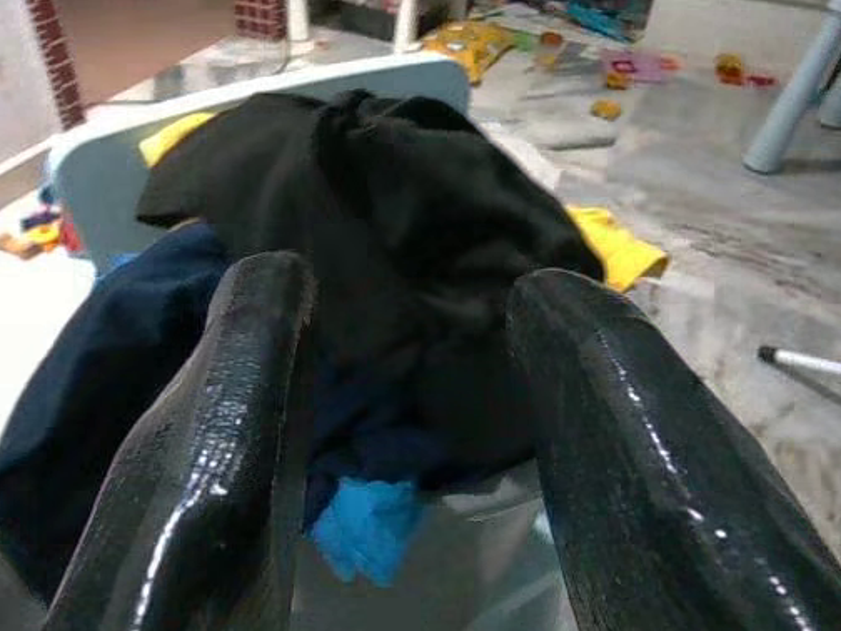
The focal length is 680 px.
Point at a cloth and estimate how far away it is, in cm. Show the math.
Location: (135, 329)
Opposite edges: (4, 552), (191, 226)
Size in pixels = √((191 − 4)² + (552 − 226)²) = 376 px
Real size ≈ 15.5 cm
Depth = focal length × real size / size in pixels = 680 × 15.5 / 376 = 28.0 cm
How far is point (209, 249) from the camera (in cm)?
29.7
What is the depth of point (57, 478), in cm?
27.4
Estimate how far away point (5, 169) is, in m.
1.378
